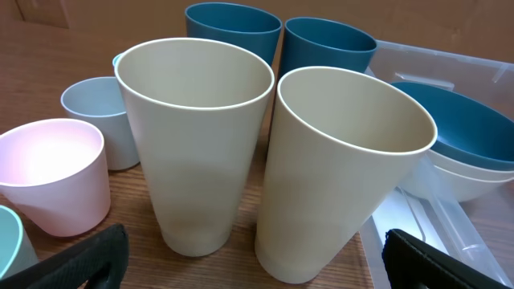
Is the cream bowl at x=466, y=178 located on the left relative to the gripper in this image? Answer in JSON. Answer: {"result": false}
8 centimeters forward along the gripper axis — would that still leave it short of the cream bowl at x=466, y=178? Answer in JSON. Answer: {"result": true}
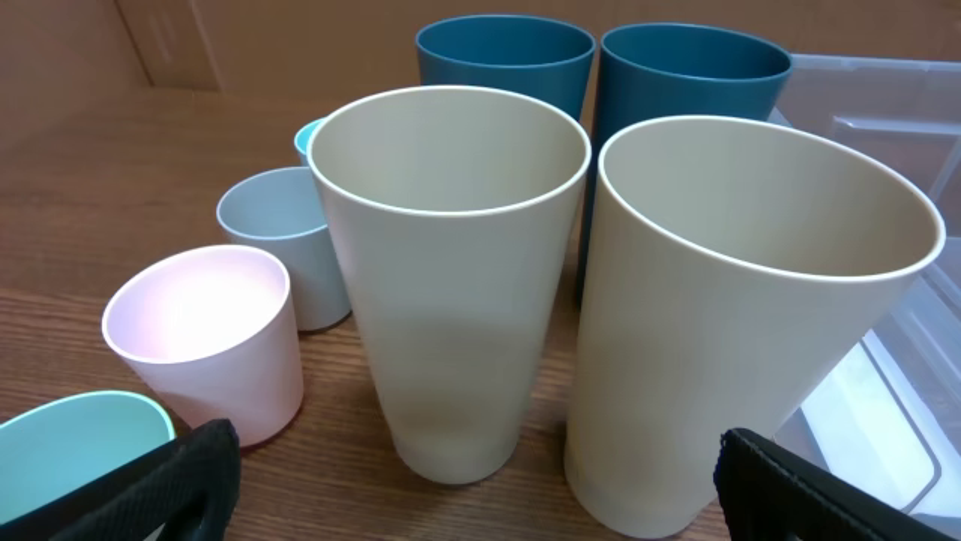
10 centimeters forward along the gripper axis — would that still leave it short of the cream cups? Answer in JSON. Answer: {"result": false}
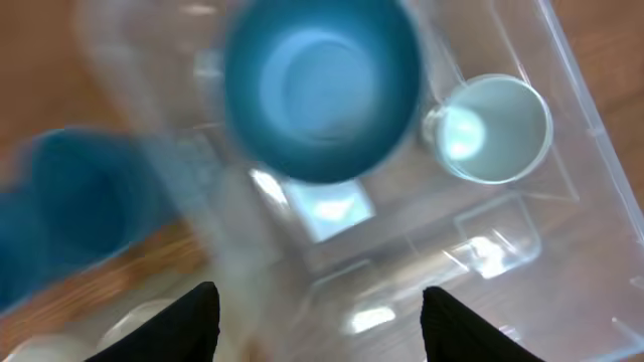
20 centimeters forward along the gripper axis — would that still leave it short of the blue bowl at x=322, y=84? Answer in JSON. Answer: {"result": true}
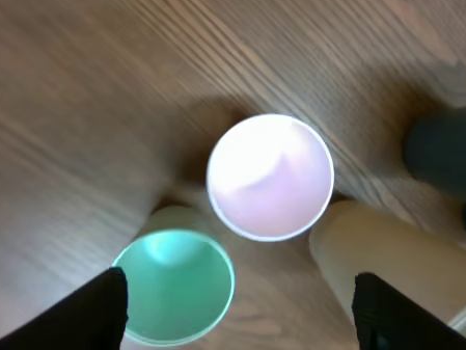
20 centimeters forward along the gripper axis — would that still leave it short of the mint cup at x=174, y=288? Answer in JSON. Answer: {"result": false}
